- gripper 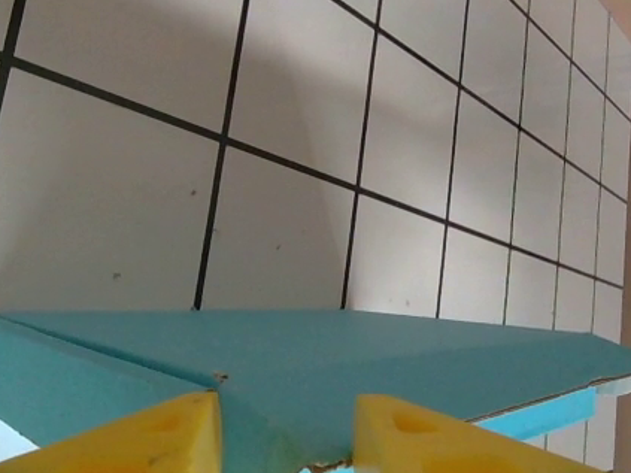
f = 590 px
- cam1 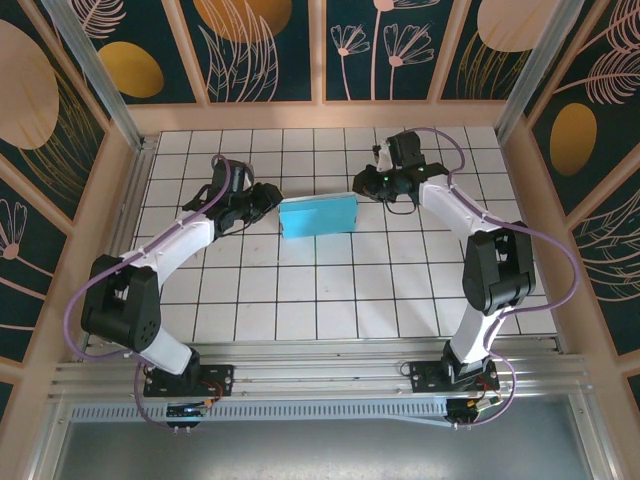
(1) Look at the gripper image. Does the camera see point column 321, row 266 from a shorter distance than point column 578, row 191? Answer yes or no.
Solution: yes
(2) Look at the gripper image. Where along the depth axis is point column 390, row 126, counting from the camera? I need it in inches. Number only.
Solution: 14.4
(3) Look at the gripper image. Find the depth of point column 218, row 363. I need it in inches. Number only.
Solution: 5.2
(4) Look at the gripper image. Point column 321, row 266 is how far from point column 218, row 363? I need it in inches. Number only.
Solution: 7.6
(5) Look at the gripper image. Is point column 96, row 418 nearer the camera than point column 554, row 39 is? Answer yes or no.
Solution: yes
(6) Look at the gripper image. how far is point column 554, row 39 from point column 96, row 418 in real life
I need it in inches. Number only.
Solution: 21.6
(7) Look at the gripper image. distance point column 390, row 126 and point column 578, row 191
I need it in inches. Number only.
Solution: 12.5
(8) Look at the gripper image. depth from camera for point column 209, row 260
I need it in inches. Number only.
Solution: 10.4
